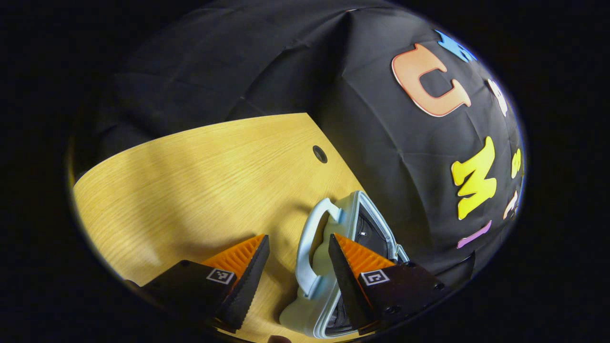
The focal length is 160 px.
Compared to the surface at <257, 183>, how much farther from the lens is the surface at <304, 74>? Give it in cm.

19.7 cm.

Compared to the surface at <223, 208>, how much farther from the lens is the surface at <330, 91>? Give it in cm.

26.4 cm.

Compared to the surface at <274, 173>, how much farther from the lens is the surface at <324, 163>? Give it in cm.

14.6 cm.

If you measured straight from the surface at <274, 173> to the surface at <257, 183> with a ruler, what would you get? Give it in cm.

3.6 cm.

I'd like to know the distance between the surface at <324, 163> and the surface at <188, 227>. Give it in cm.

30.2 cm.

